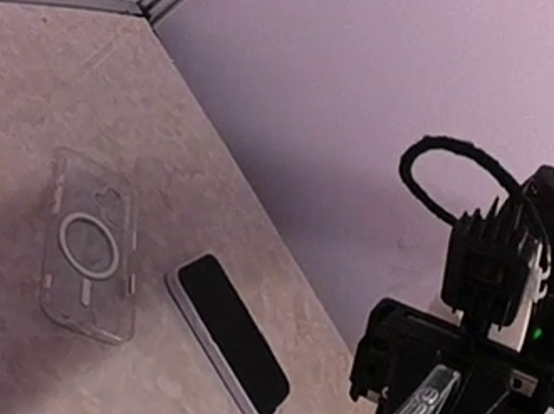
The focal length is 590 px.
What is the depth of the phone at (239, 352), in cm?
50.7
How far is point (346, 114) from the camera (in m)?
0.709
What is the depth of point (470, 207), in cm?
68.5
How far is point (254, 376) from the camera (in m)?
0.506
